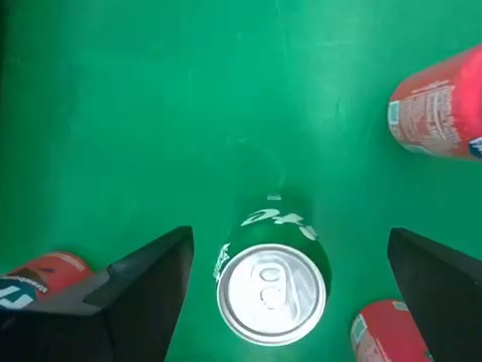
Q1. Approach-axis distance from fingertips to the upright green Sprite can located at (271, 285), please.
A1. Looks like 35 mm.

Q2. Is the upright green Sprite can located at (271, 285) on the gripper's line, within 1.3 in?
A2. no

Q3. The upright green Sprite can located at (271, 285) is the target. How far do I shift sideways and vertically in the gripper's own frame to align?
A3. The gripper should go 6 mm to the left and 45 mm down.

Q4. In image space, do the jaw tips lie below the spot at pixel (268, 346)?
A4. No.

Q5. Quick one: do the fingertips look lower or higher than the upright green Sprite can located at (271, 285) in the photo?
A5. In the photo, the fingertips appear higher than the upright green Sprite can located at (271, 285).

